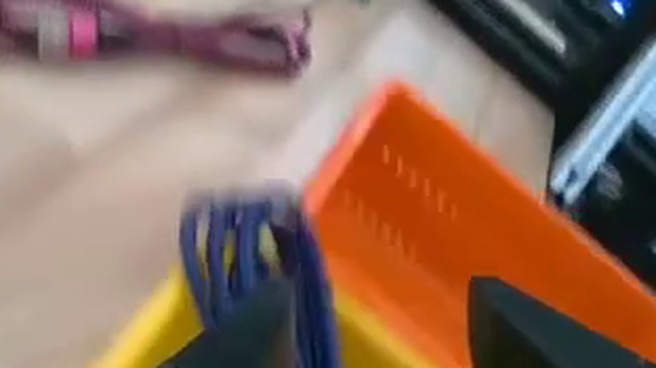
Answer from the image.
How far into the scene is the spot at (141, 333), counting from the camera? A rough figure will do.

0.13 metres

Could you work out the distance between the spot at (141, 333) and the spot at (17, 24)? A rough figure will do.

0.16 metres

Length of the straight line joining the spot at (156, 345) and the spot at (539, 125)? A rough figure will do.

0.44 metres

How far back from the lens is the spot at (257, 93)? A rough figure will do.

0.33 metres

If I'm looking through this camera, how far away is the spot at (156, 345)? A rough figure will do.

0.13 metres

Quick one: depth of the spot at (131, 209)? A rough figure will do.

0.24 metres

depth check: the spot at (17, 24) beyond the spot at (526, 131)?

No

